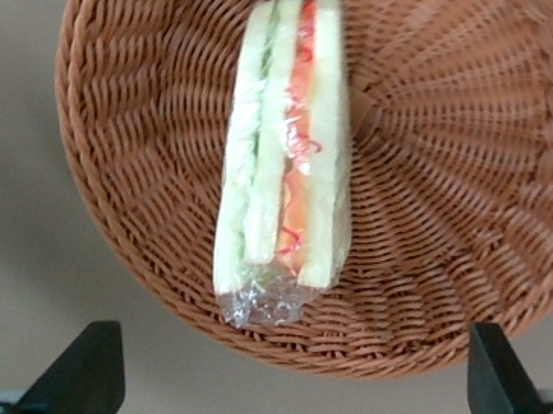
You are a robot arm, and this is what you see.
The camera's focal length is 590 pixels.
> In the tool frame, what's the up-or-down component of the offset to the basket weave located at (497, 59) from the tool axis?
7.1 centimetres up
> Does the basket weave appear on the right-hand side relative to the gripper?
Yes
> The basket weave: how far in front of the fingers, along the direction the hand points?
Around 16.1 centimetres
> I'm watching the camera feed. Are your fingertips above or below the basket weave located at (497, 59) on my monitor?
Below
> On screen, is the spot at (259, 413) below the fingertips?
Yes
